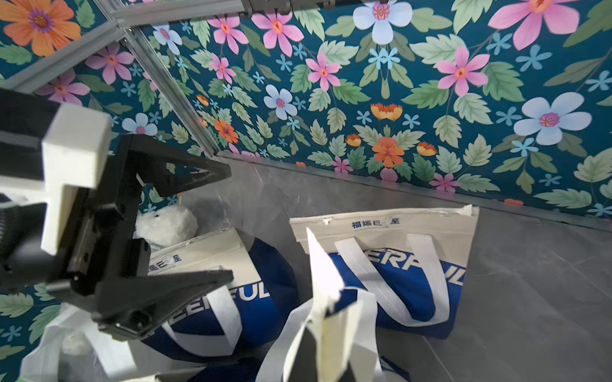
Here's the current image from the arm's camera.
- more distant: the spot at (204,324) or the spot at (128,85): spot at (128,85)
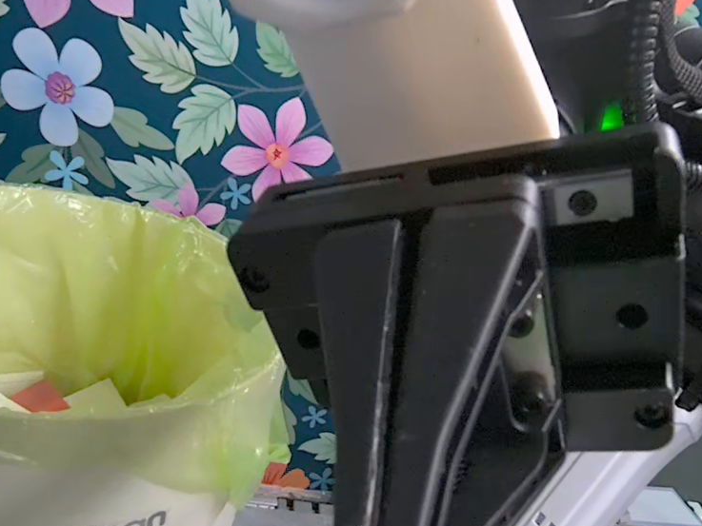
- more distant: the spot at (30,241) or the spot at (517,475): spot at (30,241)
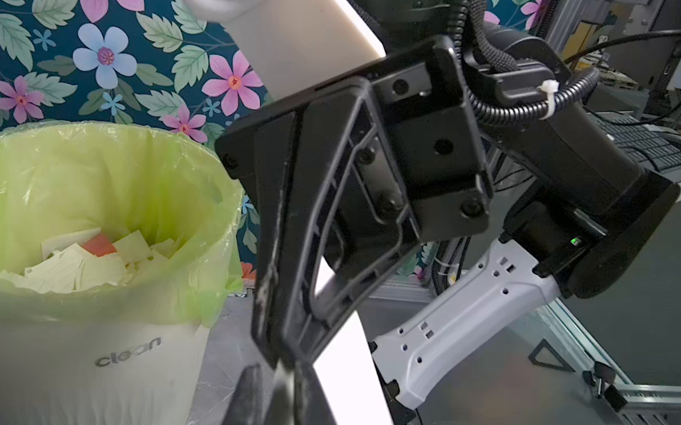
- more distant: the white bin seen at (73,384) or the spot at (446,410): spot at (446,410)
